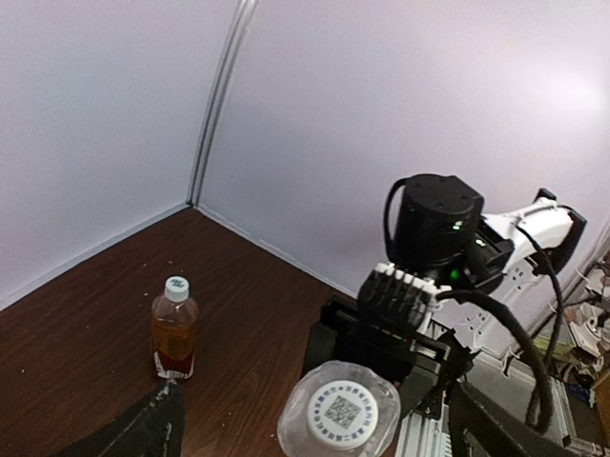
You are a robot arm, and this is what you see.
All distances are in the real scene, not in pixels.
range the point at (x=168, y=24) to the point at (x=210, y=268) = 53 centimetres
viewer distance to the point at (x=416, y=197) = 22 centimetres
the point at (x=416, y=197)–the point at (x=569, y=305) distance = 72 centimetres
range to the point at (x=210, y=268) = 69 centimetres
